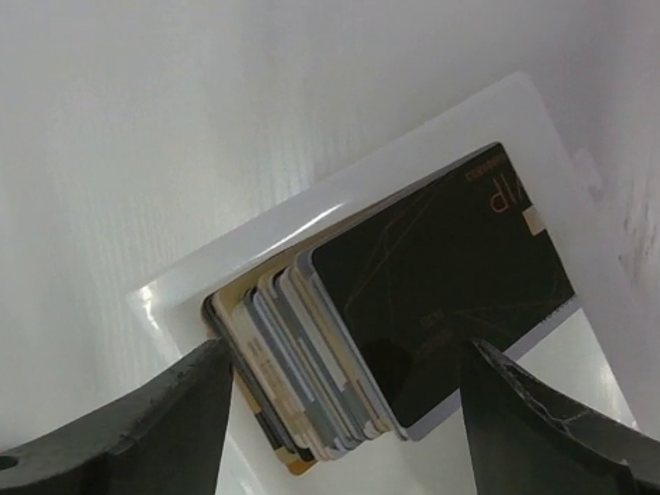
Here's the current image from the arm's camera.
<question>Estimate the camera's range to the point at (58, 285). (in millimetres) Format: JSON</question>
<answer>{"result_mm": 283}</answer>
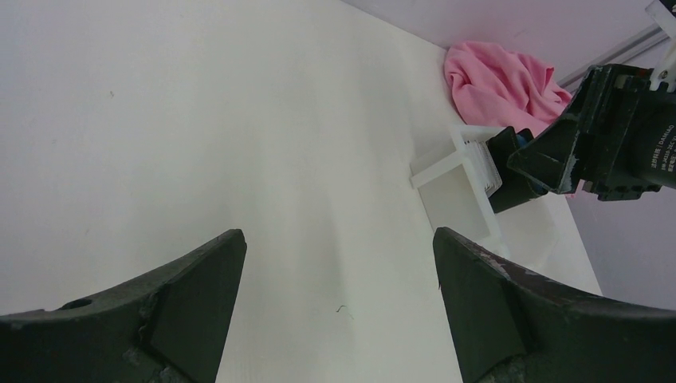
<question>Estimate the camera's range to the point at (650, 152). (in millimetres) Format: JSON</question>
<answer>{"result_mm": 238}</answer>
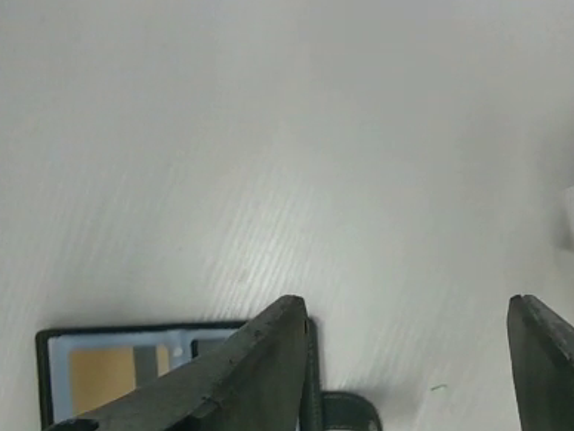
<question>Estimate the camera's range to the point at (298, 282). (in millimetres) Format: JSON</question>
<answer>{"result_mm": 353}</answer>
